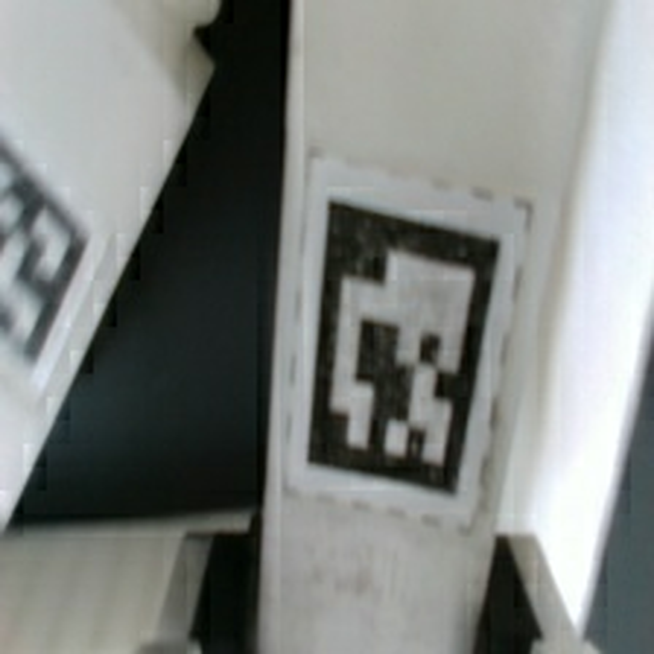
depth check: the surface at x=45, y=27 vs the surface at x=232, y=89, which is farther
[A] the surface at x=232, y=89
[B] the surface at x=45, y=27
[A]
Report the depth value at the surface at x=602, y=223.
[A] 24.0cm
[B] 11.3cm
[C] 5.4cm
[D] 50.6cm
[B]
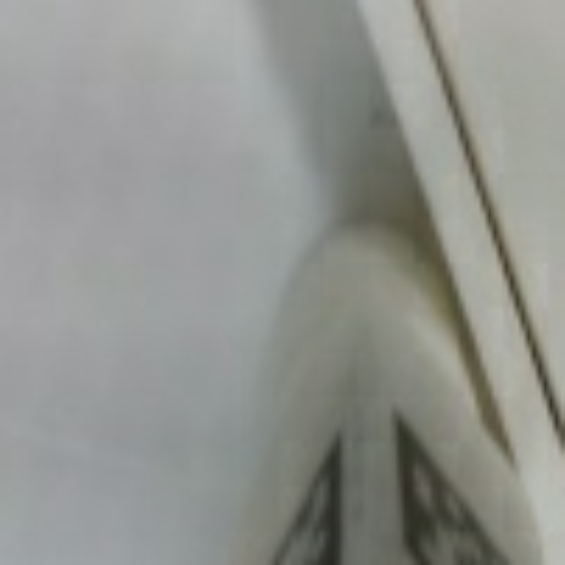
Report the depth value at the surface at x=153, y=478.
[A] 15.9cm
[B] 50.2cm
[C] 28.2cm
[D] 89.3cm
[A]
